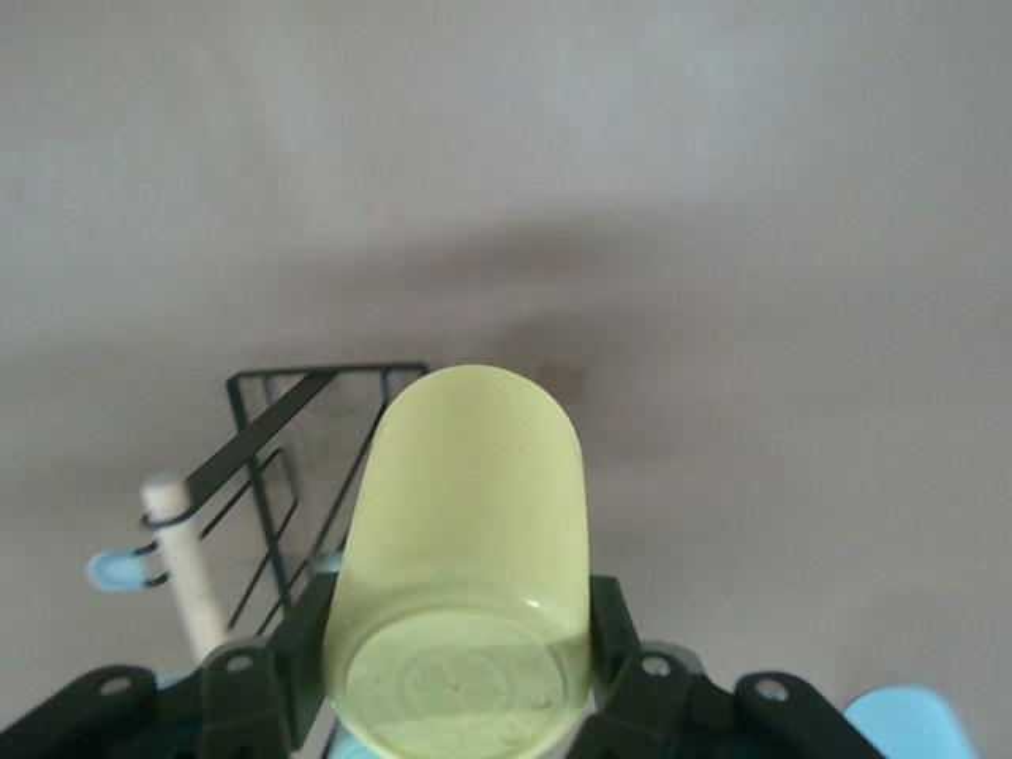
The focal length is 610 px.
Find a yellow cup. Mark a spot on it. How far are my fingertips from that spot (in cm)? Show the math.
Where the fingertips would meet: at (469, 604), depth ≈ 16.4 cm
Yellow cup: at (459, 641), depth ≈ 11.7 cm
Forward = object depth - fingertip depth = 11.7 - 16.4 = -4.7 cm
Right of the fingertips ≈ 0.1 cm
Down from the fingertips ≈ -1.0 cm
Total distance = √(forward² + right² + down²) = √((-4.7)² + 0.1² + (-1.0)²) = 4.8 cm
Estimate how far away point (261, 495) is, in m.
0.417
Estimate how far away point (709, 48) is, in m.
0.312
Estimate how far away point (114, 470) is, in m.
0.432
